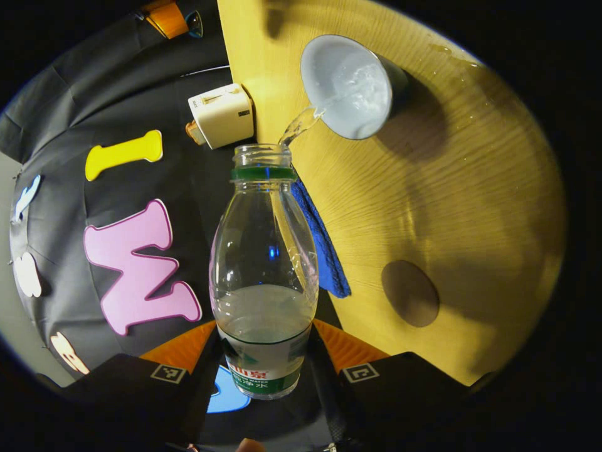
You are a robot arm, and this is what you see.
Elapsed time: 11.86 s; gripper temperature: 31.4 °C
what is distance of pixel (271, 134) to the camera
449 millimetres

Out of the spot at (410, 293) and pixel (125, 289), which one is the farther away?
pixel (125, 289)

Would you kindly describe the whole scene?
A gripper with orange and black parts holds a clear plastic bottle while water streams between its mouth and a white cup beside a wood-grain surface. On the dark cloth to the left are colourful letters, including a yellow one and a pink one, along with a small white toy-like toaster. A blue cloth lies behind the bottle.

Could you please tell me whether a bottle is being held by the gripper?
Yes, it is.

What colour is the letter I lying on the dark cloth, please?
Yellow.

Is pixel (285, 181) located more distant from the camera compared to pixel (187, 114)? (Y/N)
N

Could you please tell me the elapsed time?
The elapsed time is 11.86 s.

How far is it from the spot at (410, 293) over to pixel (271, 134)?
470 millimetres

